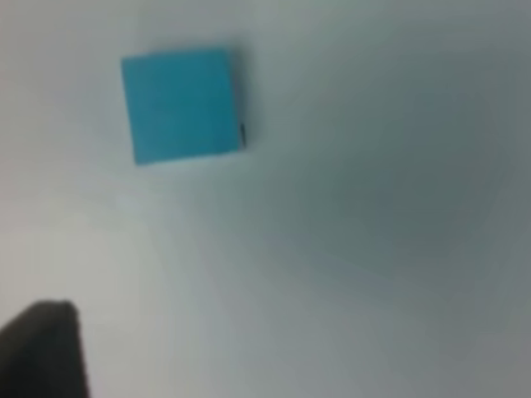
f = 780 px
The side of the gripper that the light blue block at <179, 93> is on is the left.
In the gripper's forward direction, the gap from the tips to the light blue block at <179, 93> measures 0.190 meters.
